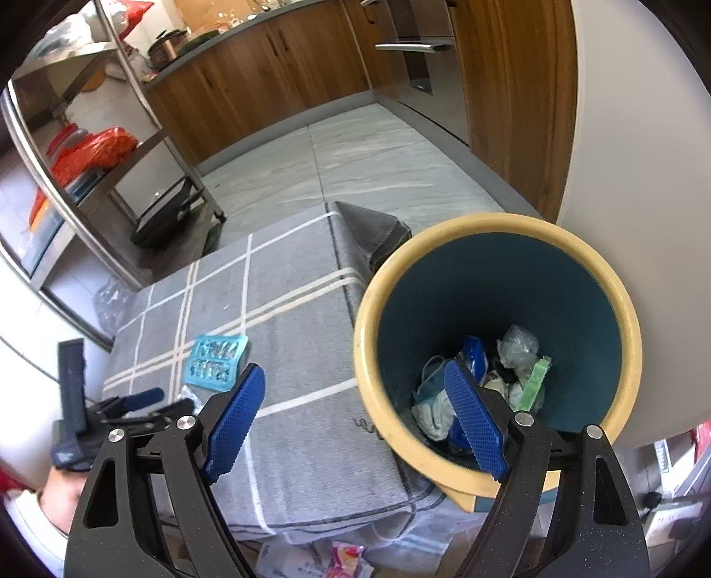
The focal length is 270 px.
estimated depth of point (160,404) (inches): 10.8
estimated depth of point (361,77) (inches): 47.8
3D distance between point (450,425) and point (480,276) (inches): 7.2
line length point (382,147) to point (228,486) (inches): 43.3
